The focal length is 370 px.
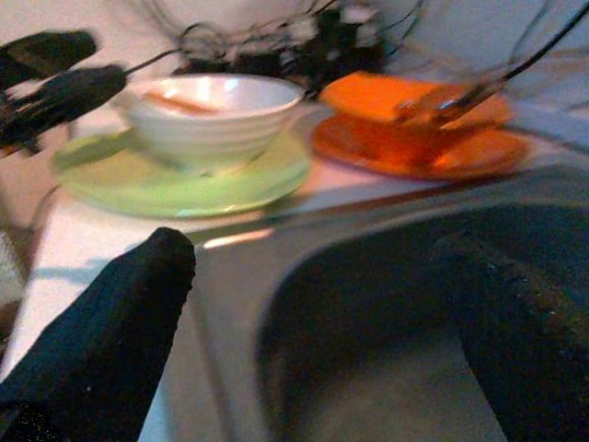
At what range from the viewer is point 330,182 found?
1.093 ft

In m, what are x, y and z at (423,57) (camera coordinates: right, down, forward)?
(0.218, -0.264, 0.610)

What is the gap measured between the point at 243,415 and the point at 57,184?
0.888ft

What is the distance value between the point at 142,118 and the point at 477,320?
0.26 metres

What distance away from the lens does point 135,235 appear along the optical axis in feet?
0.83

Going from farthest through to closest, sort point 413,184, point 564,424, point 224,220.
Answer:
point 413,184 → point 224,220 → point 564,424

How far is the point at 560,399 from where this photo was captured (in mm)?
60

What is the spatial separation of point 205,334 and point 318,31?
65.5 centimetres

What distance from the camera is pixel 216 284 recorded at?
213mm

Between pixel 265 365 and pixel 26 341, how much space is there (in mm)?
117

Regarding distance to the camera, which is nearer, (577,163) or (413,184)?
(413,184)

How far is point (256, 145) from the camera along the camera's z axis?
30.7 centimetres

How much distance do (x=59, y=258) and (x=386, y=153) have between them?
28.4 cm

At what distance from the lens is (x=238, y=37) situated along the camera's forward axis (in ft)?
2.60

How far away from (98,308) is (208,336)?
12.4 cm

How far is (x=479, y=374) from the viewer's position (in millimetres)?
80

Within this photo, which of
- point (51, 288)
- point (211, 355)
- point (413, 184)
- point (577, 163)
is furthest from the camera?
point (577, 163)

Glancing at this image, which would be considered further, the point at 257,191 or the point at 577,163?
the point at 577,163

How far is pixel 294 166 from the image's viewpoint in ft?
1.11

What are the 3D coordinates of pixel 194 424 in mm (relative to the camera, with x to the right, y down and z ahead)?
(-38, 80, 142)

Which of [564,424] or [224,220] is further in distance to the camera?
[224,220]

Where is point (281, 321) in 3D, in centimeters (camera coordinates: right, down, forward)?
(-0.7, 6.2, 21.8)

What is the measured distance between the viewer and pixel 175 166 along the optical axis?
32.6 cm
